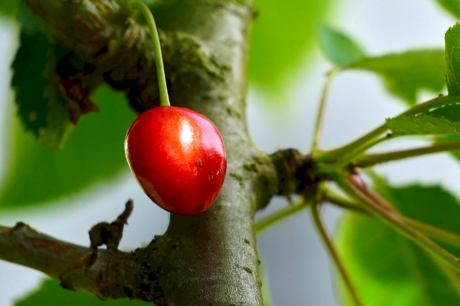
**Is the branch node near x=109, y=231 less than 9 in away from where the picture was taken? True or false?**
true

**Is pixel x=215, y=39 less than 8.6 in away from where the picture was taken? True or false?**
true

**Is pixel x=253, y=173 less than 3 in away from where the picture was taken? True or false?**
false

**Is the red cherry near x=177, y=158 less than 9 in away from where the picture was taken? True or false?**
true

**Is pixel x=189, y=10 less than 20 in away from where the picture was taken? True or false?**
true

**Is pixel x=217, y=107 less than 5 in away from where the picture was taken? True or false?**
false

